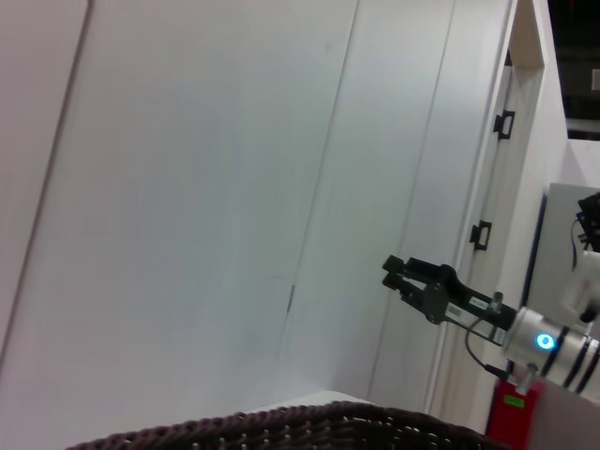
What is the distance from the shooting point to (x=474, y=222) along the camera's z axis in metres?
1.52

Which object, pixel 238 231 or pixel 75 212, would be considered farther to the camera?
pixel 238 231

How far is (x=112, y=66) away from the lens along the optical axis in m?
0.48

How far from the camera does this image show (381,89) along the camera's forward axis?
0.90 metres

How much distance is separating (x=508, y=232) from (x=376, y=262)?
70.1 cm

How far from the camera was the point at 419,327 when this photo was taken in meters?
1.24

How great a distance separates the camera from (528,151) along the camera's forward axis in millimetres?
1594

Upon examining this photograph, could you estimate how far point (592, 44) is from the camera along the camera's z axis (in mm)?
3849

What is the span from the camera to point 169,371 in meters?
0.61

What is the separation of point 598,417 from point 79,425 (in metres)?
1.62

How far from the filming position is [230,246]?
650 mm

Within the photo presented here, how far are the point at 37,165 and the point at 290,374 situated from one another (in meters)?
0.50

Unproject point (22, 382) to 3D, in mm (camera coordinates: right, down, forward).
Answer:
(-221, 127, 470)

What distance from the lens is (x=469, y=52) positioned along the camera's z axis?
1.19m

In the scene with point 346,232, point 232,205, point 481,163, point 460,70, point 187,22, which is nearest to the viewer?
point 187,22

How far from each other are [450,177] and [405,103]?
330mm

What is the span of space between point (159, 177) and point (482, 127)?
3.352 feet

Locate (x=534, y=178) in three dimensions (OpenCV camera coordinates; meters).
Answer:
(0.727, -0.148, 1.739)

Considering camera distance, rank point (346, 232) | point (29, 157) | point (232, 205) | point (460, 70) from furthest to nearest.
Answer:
point (460, 70)
point (346, 232)
point (232, 205)
point (29, 157)

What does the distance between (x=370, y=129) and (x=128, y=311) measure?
50.2 cm

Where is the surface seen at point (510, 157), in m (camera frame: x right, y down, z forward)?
(0.598, -0.195, 1.589)

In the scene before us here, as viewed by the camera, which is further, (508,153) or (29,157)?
(508,153)

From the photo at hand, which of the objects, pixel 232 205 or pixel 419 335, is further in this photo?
pixel 419 335
